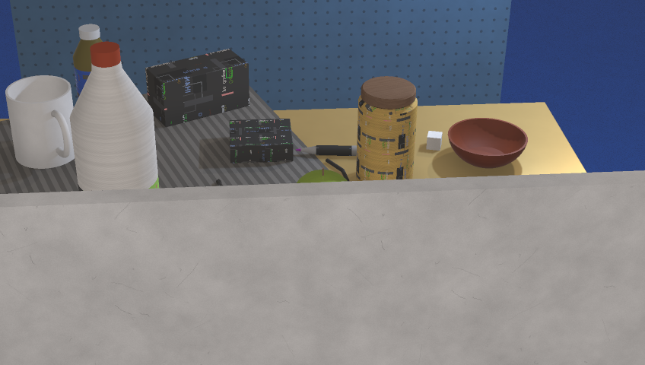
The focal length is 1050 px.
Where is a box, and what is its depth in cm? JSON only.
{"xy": [198, 87], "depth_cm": 159.3}
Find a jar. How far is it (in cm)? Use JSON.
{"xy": [386, 129], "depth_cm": 138.5}
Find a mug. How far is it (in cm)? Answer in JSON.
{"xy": [41, 121], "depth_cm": 144.9}
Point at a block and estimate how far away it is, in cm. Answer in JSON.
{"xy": [433, 141], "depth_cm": 153.9}
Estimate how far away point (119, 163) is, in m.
1.112
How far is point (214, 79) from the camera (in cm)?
160.3
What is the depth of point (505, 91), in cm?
362.6
